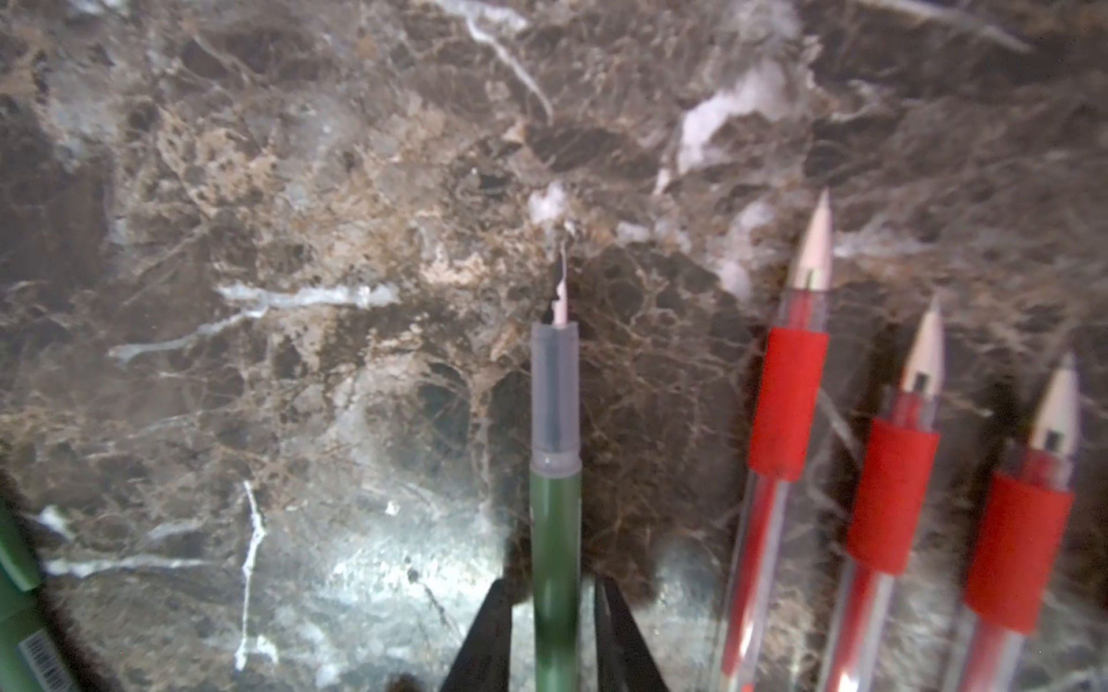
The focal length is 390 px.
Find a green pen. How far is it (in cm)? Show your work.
Pixel: (556, 402)
Opposite edges: (531, 469), (580, 470)
Size in the image = √((580 - 531)² + (470 - 469)²) = 49 px
Physical size ≈ 1.1 cm
Depth = focal length · physical size / size in the image = 390 · 1.1 / 49 = 8.8 cm
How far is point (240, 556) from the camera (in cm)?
10.8
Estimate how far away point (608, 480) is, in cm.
9.5
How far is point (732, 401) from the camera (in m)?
0.09
